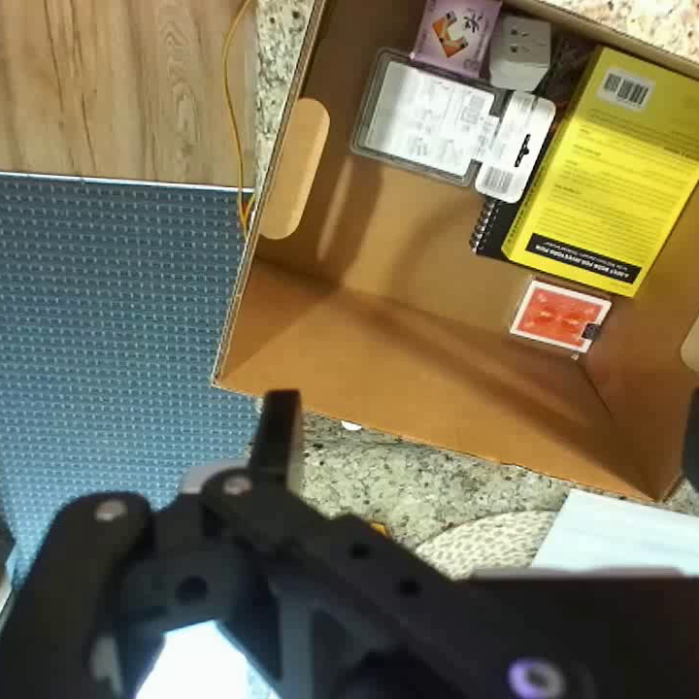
**Question:** Give the position of the red card pack in the camera frame (x right, y down, z forward), in millimeters.
**Answer:** (211, -37, 770)

**Question:** x, y, z in millimeters of the yellow book relative to the camera (x right, y down, z forward)?
**Answer:** (241, -174, 667)

